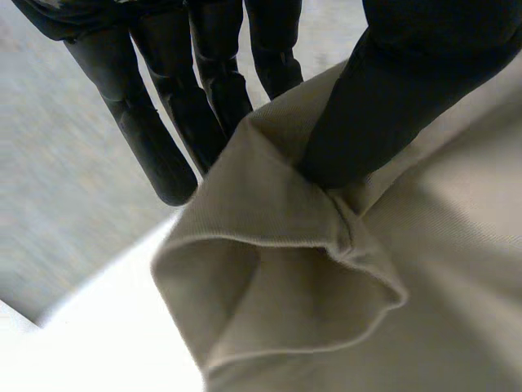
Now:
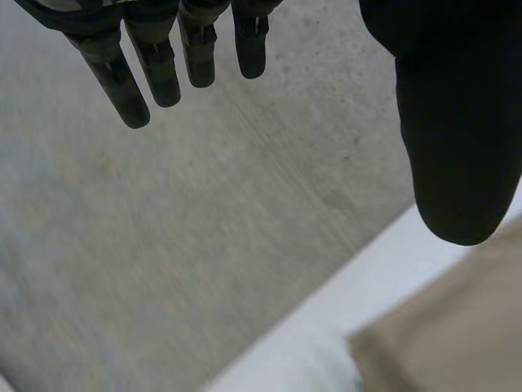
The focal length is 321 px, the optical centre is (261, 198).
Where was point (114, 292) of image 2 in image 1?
[29, 170]
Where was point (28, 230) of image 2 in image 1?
out of view
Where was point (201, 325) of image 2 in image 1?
[119, 201]
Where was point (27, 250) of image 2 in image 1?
out of view
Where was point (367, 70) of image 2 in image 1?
out of view
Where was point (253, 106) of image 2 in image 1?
out of view
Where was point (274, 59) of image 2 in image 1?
out of view
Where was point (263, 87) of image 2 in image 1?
out of view
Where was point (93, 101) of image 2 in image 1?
out of view
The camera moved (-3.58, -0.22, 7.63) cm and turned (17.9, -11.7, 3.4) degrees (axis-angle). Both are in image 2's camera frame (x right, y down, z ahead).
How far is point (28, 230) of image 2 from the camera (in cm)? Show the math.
Match in image 1: out of view, so can't triangulate
Depth ~ 51.6 cm
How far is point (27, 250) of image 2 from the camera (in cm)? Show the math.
Match in image 1: out of view, so can't triangulate
Depth ~ 51.4 cm
